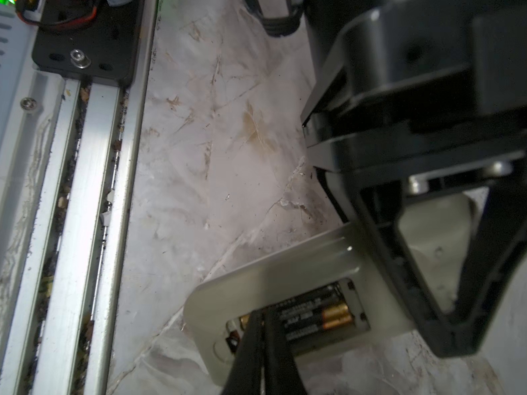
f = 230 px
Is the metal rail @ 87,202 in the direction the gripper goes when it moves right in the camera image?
No

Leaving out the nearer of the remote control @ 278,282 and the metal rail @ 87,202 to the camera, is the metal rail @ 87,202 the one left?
Yes

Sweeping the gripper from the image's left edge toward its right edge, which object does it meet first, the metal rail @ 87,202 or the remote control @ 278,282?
The metal rail

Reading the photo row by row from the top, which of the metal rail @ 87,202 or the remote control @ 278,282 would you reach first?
The metal rail

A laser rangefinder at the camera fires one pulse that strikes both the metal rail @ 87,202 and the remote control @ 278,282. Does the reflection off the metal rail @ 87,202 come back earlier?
No

